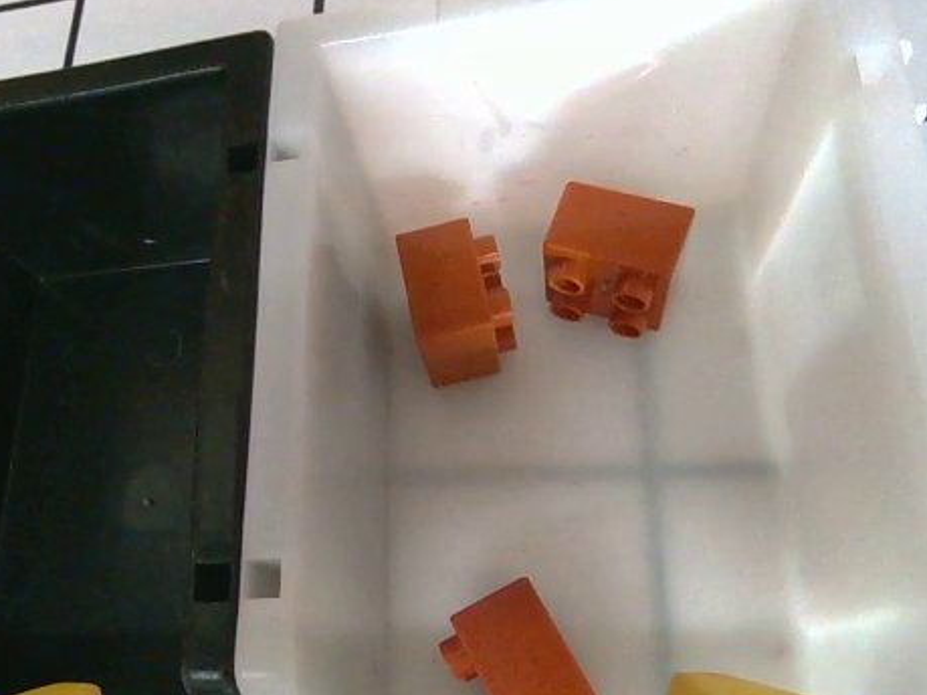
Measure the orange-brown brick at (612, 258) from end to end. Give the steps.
Physical size ~ 3.1 cm
Opposite edges: (545, 239), (671, 276)
Size in the image = sqrt((671 - 545)**2 + (276 - 239)**2) = 131 px
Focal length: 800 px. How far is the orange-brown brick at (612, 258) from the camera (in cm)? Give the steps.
Depth = focal length * physical size / size in the image = 800 * 3.1 / 131 = 18.9 cm
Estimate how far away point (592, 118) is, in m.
0.20
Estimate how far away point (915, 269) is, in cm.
13.2
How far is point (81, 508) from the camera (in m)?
0.23
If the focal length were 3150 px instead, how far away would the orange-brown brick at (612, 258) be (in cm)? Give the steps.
Depth = focal length * physical size / size in the image = 3150 * 3.1 / 131 = 74.5 cm
